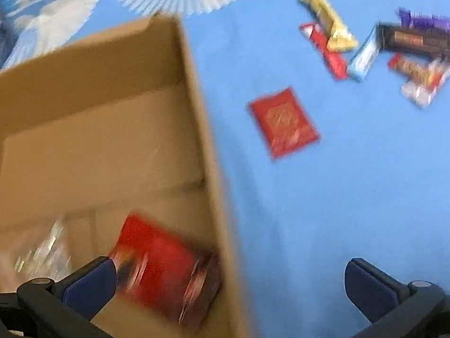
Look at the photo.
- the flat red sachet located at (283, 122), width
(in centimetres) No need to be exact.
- Edge to edge, the flat red sachet located at (283, 122) spans 6 centimetres.
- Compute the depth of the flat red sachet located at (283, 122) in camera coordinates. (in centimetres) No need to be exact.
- From the lens, the flat red sachet located at (283, 122) is about 38 centimetres away.
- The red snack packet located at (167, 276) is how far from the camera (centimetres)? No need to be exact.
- In camera coordinates, the red snack packet located at (167, 276) has a depth of 29 centimetres.
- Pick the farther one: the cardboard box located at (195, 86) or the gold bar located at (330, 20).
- Between the cardboard box located at (195, 86) and the gold bar located at (330, 20), the object deeper in the scene is the gold bar.
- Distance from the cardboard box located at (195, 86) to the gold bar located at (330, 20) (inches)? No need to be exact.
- Measured point to point, the gold bar located at (330, 20) and the cardboard box located at (195, 86) are 10 inches apart.
